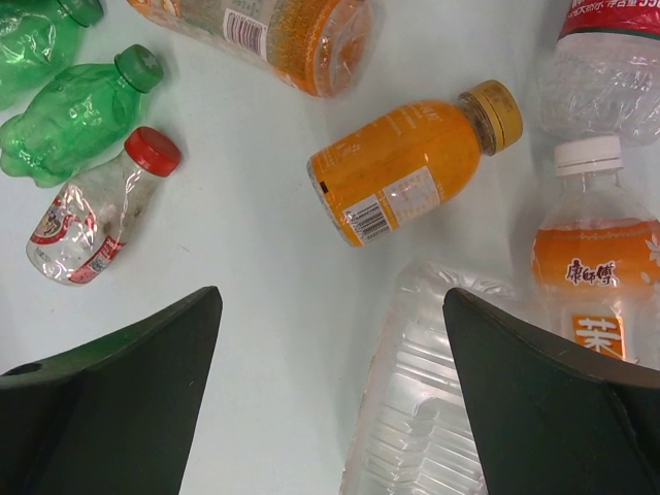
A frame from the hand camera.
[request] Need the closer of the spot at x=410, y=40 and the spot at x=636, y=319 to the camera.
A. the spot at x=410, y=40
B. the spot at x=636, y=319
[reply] B
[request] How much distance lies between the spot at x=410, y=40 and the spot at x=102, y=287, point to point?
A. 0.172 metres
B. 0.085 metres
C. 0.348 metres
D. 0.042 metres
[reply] C
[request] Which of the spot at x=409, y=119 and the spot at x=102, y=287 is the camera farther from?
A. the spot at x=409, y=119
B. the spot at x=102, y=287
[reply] B
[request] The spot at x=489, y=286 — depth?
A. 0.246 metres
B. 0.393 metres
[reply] A
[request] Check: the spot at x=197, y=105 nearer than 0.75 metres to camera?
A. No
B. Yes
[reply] B
